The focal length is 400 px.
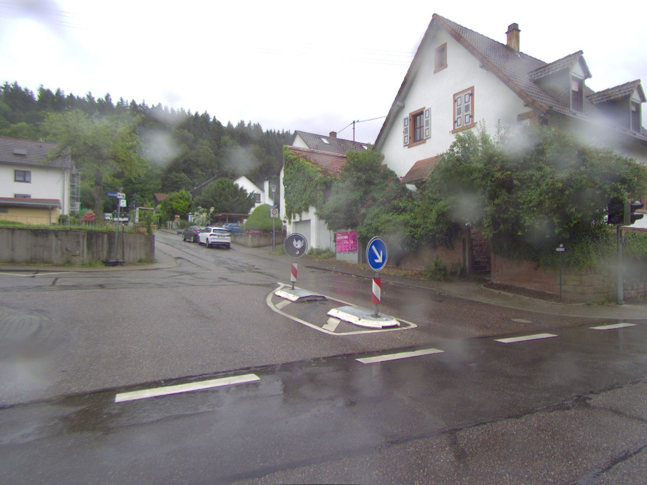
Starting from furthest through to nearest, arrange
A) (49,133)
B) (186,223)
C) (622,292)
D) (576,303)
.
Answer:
(186,223)
(49,133)
(622,292)
(576,303)

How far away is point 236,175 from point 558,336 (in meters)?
50.0

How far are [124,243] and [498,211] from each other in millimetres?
15107

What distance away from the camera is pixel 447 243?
15.5 meters

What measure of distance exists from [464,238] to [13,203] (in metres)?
38.9

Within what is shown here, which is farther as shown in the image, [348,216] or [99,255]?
[348,216]

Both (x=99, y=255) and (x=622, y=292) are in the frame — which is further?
(x=99, y=255)

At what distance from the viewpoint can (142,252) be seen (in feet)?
61.2

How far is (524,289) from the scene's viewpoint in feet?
41.2

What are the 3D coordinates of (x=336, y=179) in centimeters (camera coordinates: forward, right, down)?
(2430, 79, -372)

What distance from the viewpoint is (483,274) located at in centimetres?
1434

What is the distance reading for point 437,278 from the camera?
14.8 m

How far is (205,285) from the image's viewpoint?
36.8ft

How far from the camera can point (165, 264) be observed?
17.7 metres

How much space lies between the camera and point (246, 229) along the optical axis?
104 ft

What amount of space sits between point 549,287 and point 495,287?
5.16 feet

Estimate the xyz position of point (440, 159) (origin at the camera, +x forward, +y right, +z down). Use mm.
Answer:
(13682, 4039, -2752)

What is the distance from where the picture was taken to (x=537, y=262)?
12.7m

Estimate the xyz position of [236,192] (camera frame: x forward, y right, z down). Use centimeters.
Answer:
(5160, -1129, -615)

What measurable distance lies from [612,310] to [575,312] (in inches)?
61.1

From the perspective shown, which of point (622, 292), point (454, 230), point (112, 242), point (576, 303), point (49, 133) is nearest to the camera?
point (576, 303)

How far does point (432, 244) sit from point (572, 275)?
531cm

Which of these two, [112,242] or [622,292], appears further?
[112,242]
